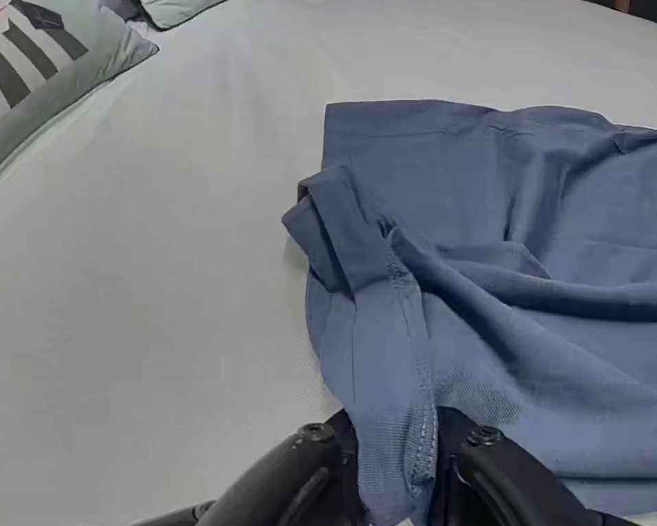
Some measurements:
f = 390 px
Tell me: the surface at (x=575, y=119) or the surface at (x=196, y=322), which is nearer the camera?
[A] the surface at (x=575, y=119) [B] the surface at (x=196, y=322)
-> B
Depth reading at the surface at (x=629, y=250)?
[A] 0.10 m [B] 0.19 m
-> B
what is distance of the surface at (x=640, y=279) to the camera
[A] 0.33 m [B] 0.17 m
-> B
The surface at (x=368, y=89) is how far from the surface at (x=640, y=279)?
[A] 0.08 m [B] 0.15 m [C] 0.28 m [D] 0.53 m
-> C
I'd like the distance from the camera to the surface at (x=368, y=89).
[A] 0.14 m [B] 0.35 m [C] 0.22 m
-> B
